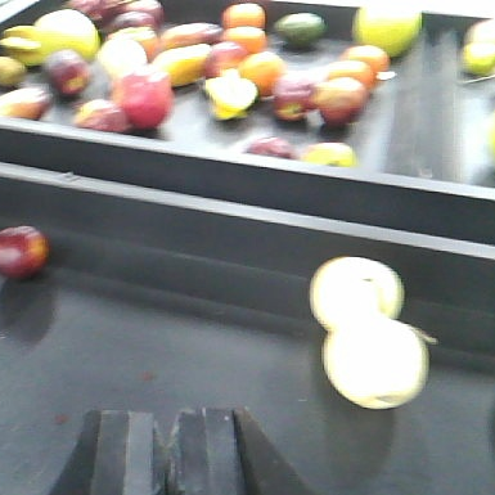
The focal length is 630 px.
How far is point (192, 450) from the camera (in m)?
0.110
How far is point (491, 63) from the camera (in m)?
1.170
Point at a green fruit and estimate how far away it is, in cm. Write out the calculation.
Position in the image: (300, 28)
Edge pixels: (274, 30), (324, 30)
Apparent size = 324 - 274 = 50 px
True size: about 10.0 cm
Distance = focal length * true size / apparent size = 630 * 10.0 / 50 = 126.0 cm
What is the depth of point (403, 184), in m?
0.763
